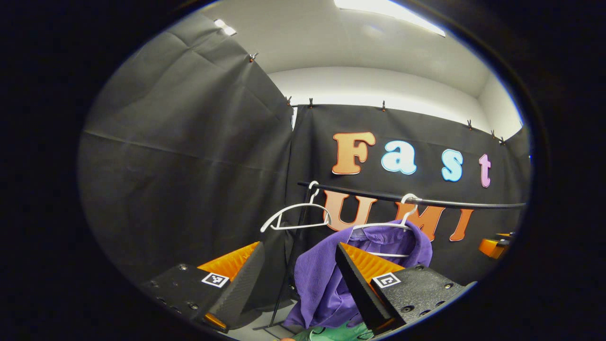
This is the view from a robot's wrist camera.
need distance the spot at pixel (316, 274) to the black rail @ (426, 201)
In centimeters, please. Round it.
35 cm

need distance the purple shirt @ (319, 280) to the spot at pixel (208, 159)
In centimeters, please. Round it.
57 cm

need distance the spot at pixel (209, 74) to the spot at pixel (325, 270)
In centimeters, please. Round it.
84 cm

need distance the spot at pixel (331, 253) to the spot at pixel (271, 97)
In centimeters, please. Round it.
103 cm

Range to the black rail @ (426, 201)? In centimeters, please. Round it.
29 cm

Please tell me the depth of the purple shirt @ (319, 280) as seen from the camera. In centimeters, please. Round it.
28 cm

